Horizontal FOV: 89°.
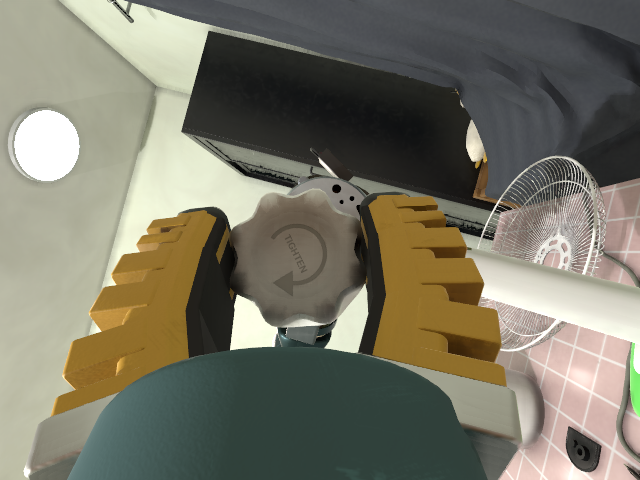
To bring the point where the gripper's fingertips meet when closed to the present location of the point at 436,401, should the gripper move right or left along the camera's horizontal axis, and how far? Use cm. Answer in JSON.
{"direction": "right", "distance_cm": 2.5}

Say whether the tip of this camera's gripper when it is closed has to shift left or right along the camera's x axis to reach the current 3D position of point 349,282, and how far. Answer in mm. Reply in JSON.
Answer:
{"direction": "right", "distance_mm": 18}

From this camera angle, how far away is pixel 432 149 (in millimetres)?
1243

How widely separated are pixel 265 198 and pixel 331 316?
4.8 cm

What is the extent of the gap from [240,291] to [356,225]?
0.151ft

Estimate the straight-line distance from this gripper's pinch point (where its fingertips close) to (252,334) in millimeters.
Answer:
2084

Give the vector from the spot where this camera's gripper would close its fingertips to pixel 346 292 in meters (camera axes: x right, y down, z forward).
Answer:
(0.017, 0.013, -0.006)

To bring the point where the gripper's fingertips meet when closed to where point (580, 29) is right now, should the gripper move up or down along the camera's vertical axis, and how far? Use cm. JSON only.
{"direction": "up", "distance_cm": 42.8}

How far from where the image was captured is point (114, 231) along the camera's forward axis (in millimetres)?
2118

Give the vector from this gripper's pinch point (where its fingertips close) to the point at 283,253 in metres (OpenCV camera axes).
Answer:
(-0.004, 0.000, -0.003)

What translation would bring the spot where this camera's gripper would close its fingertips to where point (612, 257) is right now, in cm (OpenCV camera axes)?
(41.0, 2.0, 33.3)

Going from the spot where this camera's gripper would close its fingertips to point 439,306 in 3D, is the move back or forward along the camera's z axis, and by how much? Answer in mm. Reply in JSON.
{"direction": "back", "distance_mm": 48}

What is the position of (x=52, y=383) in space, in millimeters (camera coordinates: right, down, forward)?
(-1584, 850, 1942)

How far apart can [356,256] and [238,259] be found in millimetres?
41

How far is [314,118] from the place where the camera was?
4.178ft

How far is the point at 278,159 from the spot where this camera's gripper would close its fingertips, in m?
1.307

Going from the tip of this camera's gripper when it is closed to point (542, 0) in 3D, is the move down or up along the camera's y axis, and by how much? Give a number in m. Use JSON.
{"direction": "up", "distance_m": 0.448}

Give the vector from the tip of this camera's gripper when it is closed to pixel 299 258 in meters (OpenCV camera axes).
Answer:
(0.001, 0.002, -0.004)

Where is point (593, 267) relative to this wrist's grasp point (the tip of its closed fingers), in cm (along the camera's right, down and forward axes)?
(37.9, 3.3, 32.7)

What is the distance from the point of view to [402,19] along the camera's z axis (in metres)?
0.823
